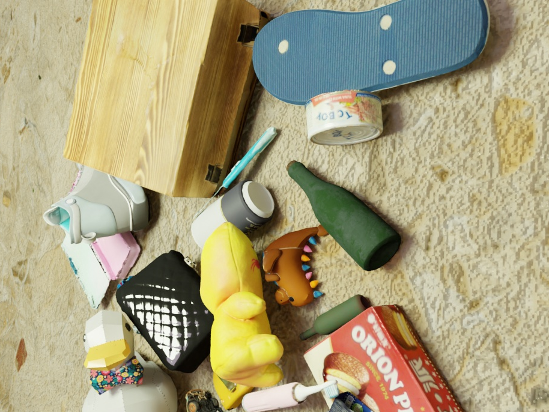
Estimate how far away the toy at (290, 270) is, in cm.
69.3
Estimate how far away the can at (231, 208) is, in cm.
76.5
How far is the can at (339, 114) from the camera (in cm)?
63.3
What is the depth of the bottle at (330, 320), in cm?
66.3
